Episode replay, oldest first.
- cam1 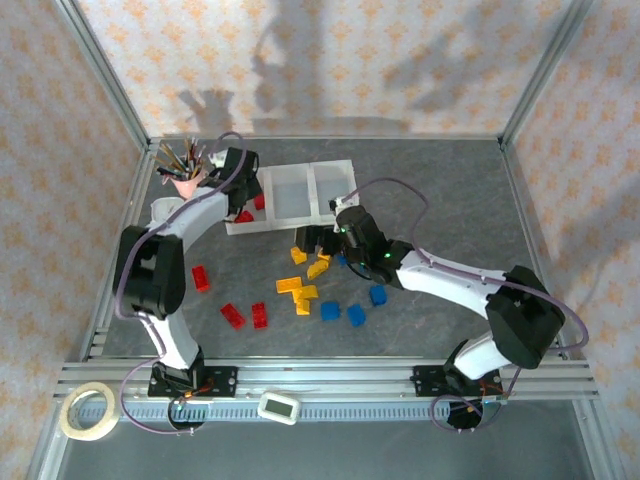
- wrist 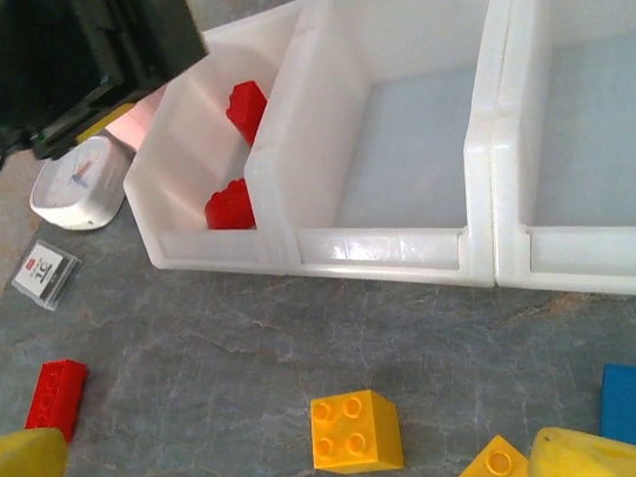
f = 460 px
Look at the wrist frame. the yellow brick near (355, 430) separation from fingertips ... 12.3 centimeters.
